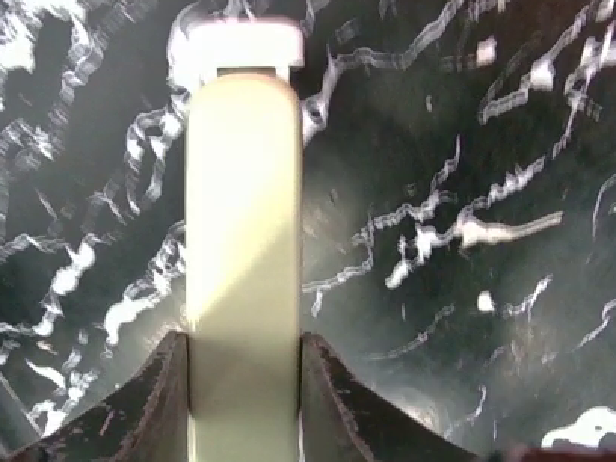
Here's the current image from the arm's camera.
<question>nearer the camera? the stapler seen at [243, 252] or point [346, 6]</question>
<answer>stapler seen at [243, 252]</answer>
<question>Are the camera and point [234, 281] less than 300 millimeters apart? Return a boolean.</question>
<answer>True</answer>
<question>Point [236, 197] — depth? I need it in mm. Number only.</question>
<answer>140</answer>
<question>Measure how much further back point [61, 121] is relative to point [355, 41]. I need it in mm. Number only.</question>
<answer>37</answer>
